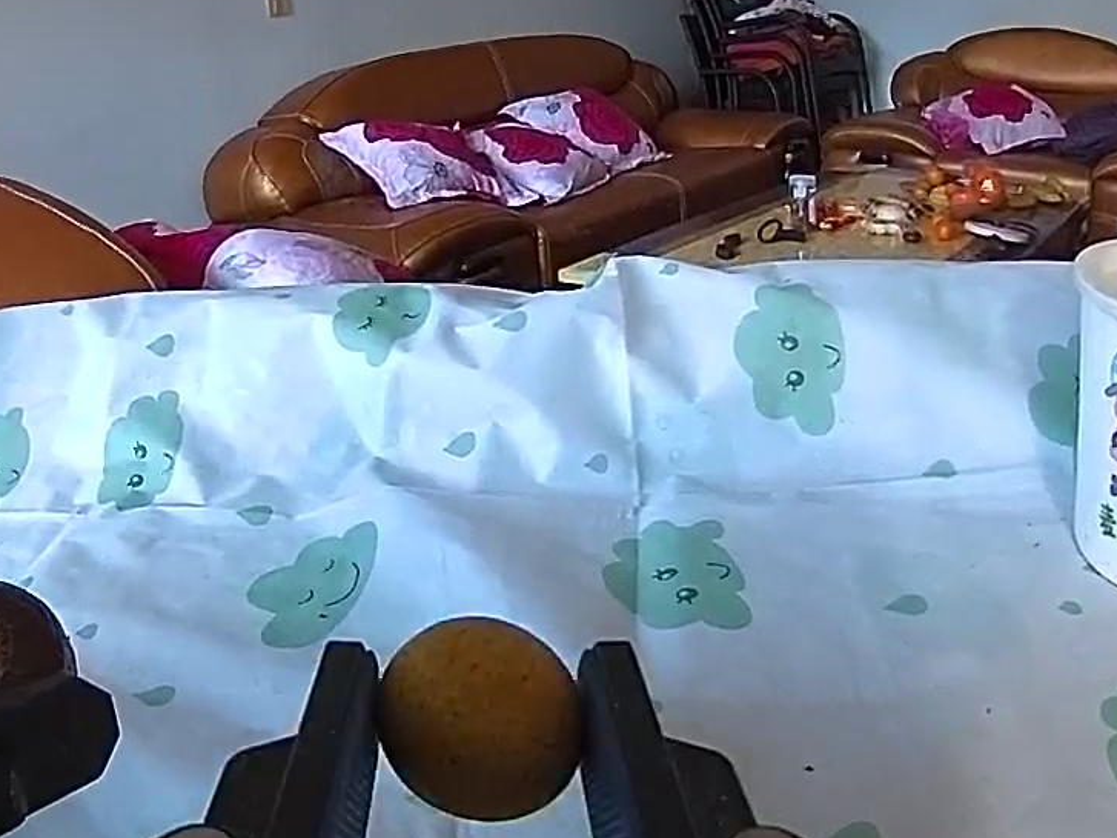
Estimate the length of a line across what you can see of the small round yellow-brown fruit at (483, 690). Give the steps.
Real span ≈ 2.6 cm
Opposite edges: (472, 822), (490, 618)
Apparent span = √((490 - 472)² + (822 - 618)²) = 205 px
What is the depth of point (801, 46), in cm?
359.0
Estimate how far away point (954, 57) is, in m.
3.322
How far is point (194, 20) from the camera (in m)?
2.622
